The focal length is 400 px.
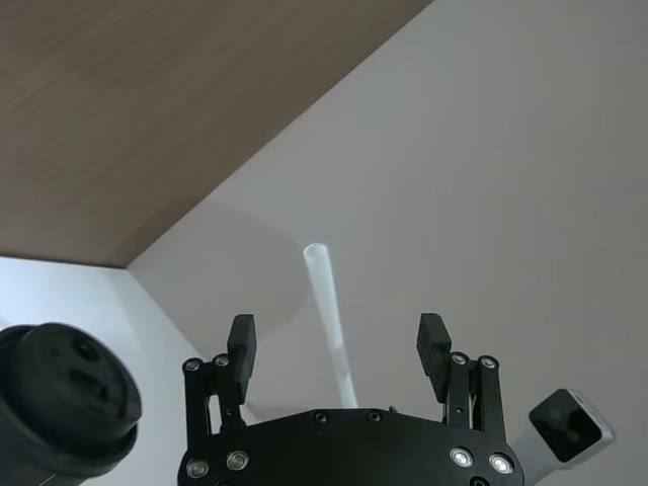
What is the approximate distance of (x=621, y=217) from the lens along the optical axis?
66.1 cm

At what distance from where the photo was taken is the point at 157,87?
1.335 ft

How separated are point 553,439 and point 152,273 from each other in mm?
677

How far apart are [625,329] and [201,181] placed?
29.83 inches

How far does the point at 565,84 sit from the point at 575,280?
336 millimetres

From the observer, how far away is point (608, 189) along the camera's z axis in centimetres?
66.4

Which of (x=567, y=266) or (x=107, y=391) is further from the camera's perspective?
(x=567, y=266)

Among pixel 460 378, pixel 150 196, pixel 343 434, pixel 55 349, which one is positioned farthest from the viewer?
pixel 150 196

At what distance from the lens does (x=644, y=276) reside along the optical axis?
654mm

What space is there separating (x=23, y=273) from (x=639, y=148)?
91.3 centimetres

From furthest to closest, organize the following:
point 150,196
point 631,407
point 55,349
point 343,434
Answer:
1. point 631,407
2. point 150,196
3. point 55,349
4. point 343,434

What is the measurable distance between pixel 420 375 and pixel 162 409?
0.454m

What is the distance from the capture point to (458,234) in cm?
70.7

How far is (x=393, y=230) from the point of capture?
2.403ft

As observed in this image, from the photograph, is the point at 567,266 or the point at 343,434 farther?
the point at 567,266

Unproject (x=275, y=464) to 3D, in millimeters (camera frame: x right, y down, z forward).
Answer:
(-14, 67, 121)

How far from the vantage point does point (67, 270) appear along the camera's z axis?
1.791 feet

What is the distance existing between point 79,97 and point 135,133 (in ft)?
0.322

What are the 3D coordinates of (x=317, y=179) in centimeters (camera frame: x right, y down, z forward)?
(-1.1, -12.3, 74.7)

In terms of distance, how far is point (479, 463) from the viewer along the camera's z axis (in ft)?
0.368

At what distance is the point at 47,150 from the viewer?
36.5cm

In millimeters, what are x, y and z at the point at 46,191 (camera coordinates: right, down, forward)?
(-288, -56, 410)

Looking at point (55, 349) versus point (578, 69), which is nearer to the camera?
point (55, 349)
